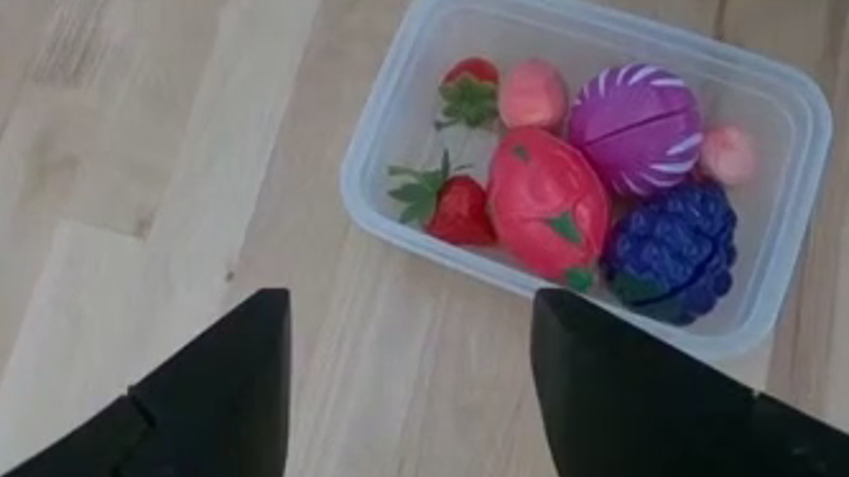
Is the gripper pointing at the larger red fruit seen at (549, 197) tightly enough, meaning within 40 mm? no
What's the sideways correction so the jaws line up with the strawberry seen at (442, 195)? 31 mm right
How far from the camera would you say the strawberry seen at (442, 195) is? 353 mm
how far ahead along the gripper direction is the larger red fruit seen at (549, 197) 205 mm
